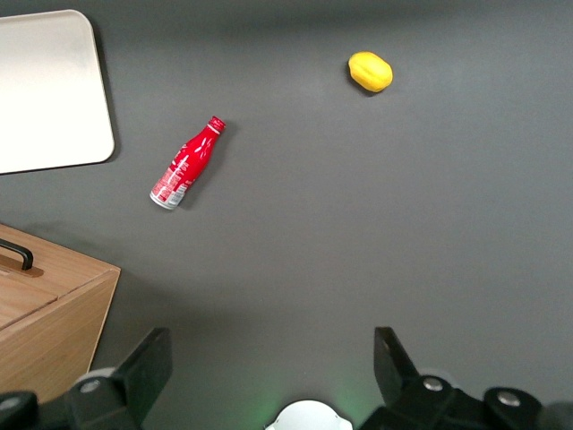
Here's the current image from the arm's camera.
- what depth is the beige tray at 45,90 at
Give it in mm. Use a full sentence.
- From the lens, the beige tray at 45,90 is about 633 millimeters away.
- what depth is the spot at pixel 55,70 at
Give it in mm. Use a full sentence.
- From the lens, the spot at pixel 55,70 is about 628 millimeters away.
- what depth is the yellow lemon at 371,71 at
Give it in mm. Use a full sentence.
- From the lens, the yellow lemon at 371,71 is about 583 millimeters away.
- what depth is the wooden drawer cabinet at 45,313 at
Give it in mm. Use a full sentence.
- From the lens, the wooden drawer cabinet at 45,313 is about 473 millimeters away.
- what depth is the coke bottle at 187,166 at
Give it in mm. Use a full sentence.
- From the lens, the coke bottle at 187,166 is about 613 millimeters away.
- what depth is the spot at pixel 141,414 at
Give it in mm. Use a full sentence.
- From the lens, the spot at pixel 141,414 is about 112 millimeters away.
